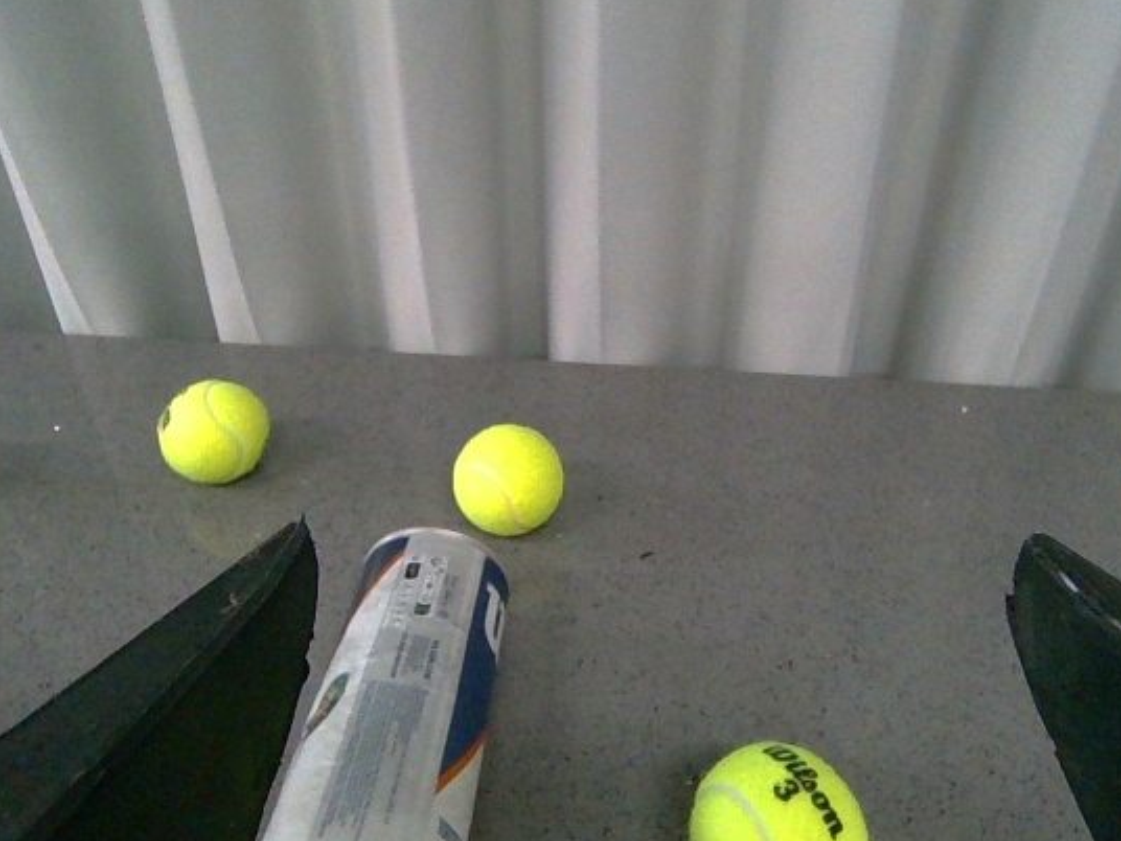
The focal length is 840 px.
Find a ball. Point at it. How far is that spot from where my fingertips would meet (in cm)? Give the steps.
Where the fingertips would meet: at (647, 553), depth ≈ 10.0 cm
Ball: at (770, 804), depth ≈ 30.6 cm
Forward = object depth − fingertip depth = 30.6 − 10.0 = 20.6 cm
Right of the fingertips ≈ 6.2 cm
Down from the fingertips ≈ 14.0 cm
Straight-line distance = √(forward² + right² + down²) = √(20.6² + 6.2² + 14.0²) = 25.7 cm
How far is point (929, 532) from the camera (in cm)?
53.0
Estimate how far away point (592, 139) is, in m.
0.60
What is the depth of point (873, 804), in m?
0.37
